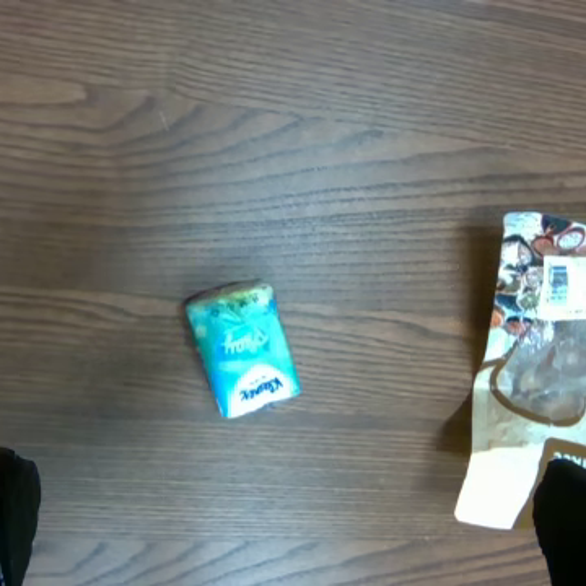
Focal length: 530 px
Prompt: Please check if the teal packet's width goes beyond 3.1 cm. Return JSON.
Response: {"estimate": true}

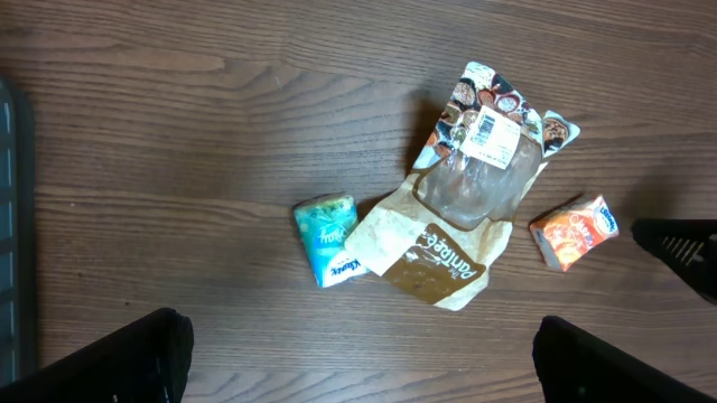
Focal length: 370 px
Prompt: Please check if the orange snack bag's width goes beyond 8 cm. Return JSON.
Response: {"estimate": false}

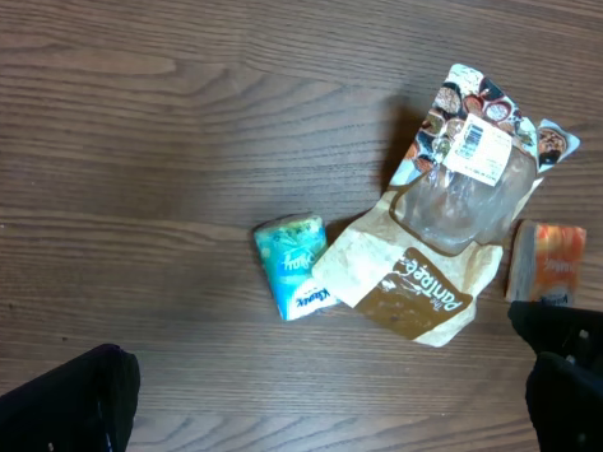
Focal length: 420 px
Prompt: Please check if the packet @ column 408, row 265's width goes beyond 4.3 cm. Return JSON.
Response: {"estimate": true}

